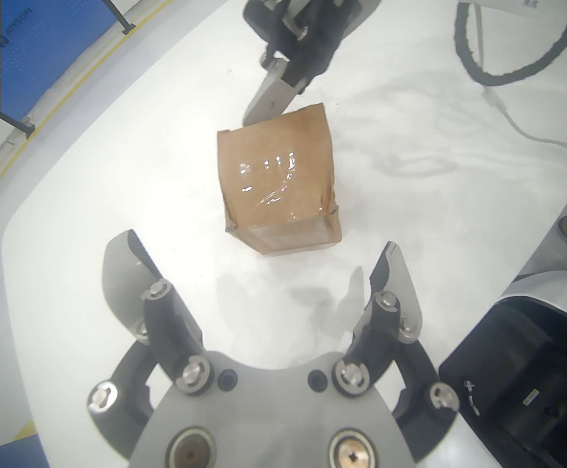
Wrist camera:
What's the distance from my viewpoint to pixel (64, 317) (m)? 0.270 meters
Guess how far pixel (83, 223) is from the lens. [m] 0.312 meters
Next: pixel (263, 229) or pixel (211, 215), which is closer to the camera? Pixel (263, 229)
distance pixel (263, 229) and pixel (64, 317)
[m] 0.332 meters
